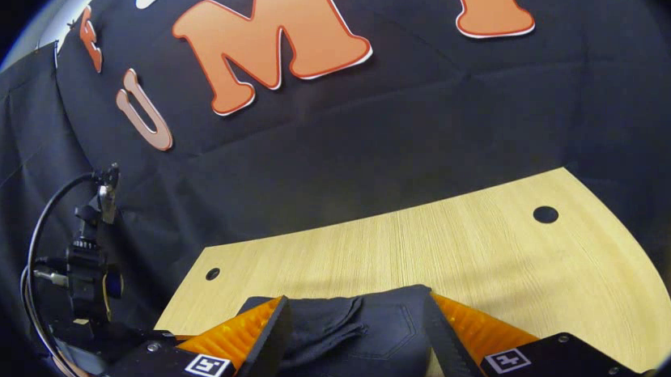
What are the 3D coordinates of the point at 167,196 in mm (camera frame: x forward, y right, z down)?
(706, -539, 26)

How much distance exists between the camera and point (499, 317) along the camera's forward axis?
0.267 meters

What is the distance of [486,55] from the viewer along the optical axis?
34.6cm

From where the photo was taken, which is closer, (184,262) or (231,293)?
(231,293)

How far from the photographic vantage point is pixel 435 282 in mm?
381

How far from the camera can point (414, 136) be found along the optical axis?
1.564 feet

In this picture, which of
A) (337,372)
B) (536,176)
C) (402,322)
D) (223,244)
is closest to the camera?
(337,372)

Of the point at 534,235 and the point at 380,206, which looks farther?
the point at 380,206

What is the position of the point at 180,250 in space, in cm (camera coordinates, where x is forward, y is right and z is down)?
(88.5, -62.8, 27.9)

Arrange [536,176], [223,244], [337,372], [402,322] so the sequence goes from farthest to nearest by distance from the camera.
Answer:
1. [223,244]
2. [536,176]
3. [402,322]
4. [337,372]

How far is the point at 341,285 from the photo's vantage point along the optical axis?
458 millimetres

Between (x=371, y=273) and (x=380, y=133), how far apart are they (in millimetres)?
305

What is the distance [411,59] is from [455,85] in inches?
3.79

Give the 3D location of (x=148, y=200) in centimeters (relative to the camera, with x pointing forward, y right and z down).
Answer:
(73.4, -65.7, 4.3)

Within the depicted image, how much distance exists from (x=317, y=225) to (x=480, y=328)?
0.585m

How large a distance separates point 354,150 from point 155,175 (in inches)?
24.51

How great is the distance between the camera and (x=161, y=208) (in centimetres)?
74.8

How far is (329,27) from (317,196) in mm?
415

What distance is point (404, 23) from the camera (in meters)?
0.337

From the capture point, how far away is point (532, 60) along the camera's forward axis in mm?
326

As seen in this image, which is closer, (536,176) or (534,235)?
(534,235)

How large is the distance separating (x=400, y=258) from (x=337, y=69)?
41.1cm

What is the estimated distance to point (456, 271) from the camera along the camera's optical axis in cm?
38.3
